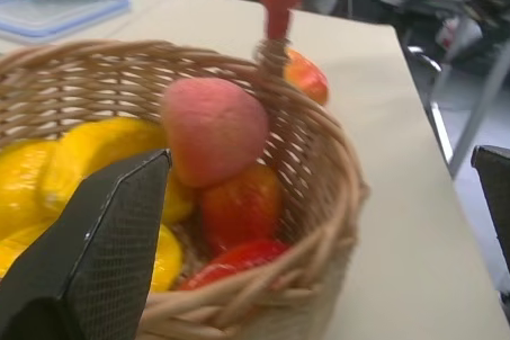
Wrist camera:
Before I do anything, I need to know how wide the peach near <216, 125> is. approx. 5.8 cm
